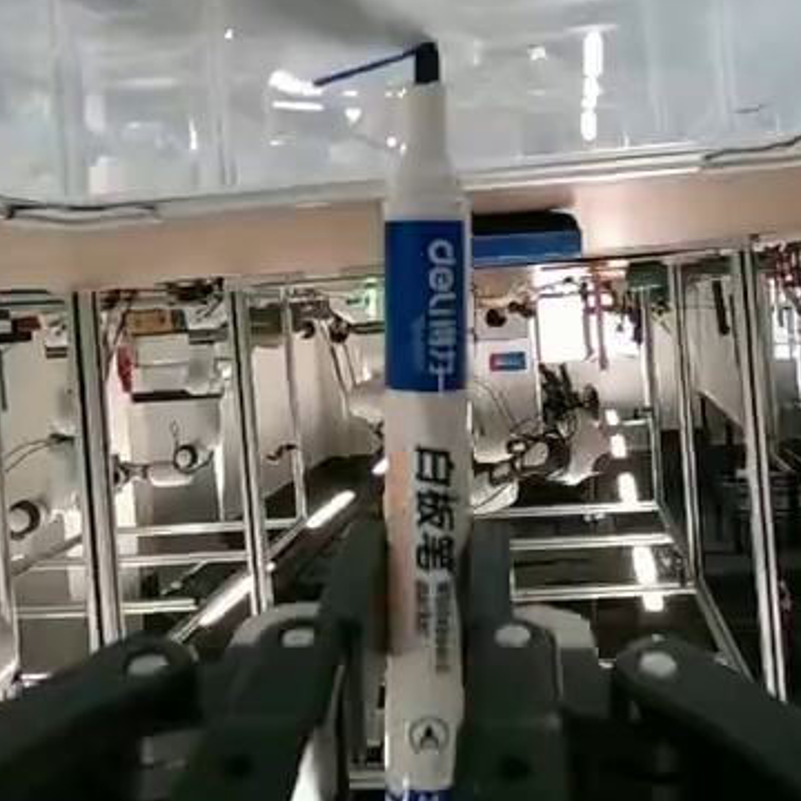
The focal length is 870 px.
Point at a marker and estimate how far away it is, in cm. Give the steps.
Pixel: (426, 477)
Endpoints: (386, 424), (468, 424)
Span in pixels = 468 - 386 = 82 px
Real span ≈ 1.3 cm
Distance from the camera = focal length * real span / span in pixels = 870 * 1.3 / 82 = 13.8 cm
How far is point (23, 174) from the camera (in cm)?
25.0
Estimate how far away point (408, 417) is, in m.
0.139
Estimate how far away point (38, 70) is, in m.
0.152
